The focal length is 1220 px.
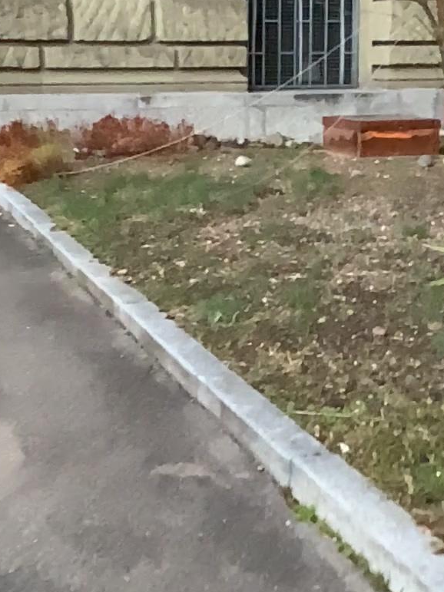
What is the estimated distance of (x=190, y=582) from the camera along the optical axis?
3.26m

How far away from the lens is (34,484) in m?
3.93

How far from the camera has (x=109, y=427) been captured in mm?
4453

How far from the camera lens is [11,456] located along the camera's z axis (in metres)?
4.19

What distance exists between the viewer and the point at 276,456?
3.92 m
